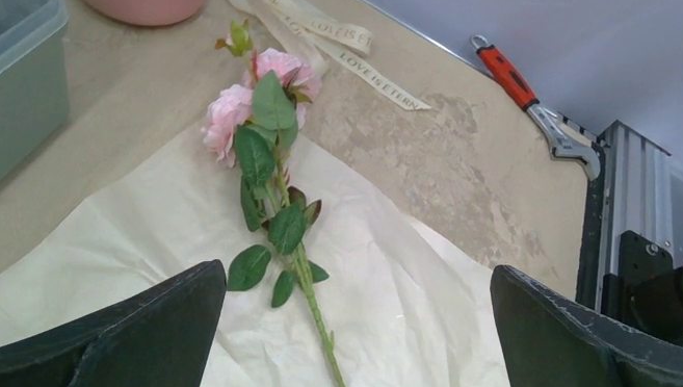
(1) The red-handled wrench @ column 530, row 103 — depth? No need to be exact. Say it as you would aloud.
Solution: fifty-eight centimetres
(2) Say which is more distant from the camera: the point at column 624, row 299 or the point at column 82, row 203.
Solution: the point at column 624, row 299
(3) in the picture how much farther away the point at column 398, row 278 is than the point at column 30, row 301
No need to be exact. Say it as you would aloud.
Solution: nine centimetres
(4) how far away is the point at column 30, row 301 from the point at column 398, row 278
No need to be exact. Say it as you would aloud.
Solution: twenty-seven centimetres
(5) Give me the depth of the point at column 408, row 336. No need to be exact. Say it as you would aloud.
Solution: thirty-eight centimetres
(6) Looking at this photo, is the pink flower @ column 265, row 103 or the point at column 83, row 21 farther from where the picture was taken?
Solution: the point at column 83, row 21
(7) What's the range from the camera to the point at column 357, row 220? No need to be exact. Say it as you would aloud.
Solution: forty-two centimetres
